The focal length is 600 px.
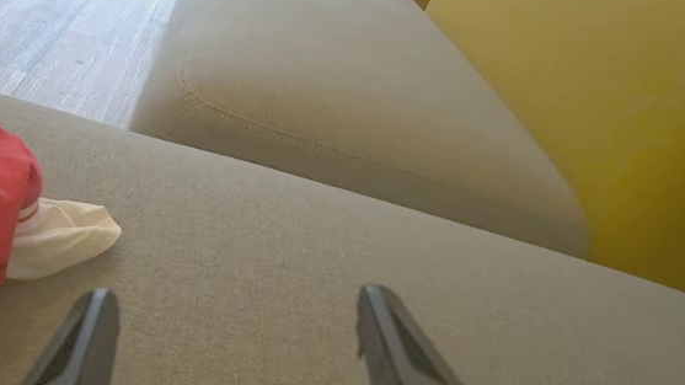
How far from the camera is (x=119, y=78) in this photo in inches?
54.41

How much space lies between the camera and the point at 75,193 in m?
0.341

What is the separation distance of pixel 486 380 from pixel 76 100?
110.9cm

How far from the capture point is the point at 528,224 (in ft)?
2.489

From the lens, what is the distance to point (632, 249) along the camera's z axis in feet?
2.636

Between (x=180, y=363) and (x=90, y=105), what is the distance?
1.081 meters

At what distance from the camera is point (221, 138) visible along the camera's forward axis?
639mm

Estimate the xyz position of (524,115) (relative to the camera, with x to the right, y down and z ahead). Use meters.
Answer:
(0.299, -0.127, 1.090)

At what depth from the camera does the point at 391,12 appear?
4.163ft

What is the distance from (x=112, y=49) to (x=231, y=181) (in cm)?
122.9

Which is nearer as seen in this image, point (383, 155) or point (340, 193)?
point (340, 193)

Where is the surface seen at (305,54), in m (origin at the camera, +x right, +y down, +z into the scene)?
(-0.048, -0.176, 0.796)

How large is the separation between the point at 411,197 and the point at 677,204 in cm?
31.8

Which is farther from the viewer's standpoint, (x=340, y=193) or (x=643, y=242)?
(x=643, y=242)

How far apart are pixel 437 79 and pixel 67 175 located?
2.290 feet

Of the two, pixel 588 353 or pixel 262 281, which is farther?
pixel 588 353

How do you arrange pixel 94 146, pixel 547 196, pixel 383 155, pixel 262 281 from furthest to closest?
pixel 547 196, pixel 383 155, pixel 94 146, pixel 262 281

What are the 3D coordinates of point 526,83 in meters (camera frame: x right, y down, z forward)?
(0.311, -0.184, 1.121)

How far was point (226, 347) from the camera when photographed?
284mm

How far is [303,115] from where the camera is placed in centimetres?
67.5

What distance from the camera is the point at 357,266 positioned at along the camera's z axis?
1.281 ft

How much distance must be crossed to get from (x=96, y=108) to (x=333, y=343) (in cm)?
106.2

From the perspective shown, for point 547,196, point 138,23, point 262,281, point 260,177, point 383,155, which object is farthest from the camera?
point 138,23
